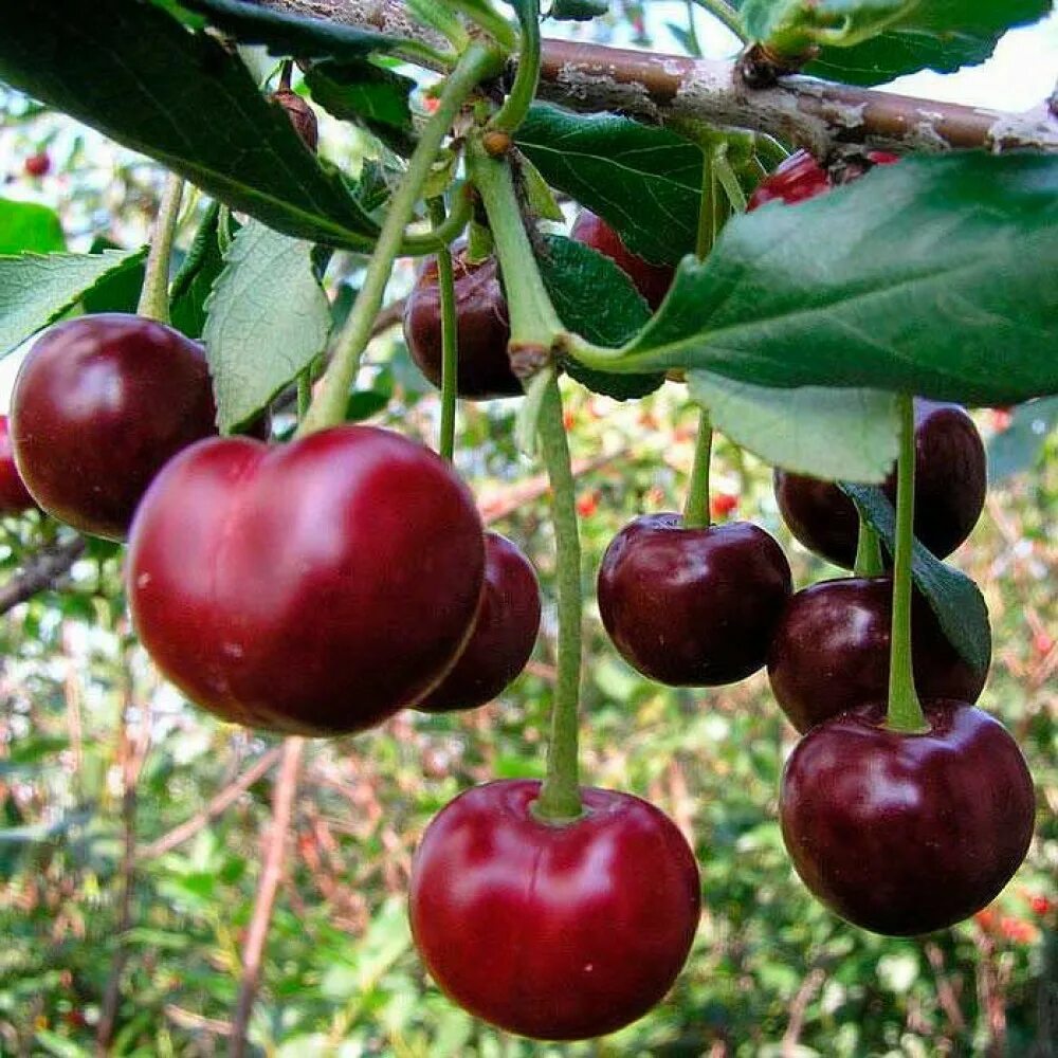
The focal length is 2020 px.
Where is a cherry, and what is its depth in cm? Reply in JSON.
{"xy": [305, 578], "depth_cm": 14.3}
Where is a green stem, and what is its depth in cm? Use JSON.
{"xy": [571, 606], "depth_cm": 16.6}
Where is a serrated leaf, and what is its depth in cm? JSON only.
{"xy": [261, 323], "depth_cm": 17.2}
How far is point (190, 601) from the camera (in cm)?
14.6
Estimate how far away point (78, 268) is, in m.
0.210
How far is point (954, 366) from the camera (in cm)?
14.9
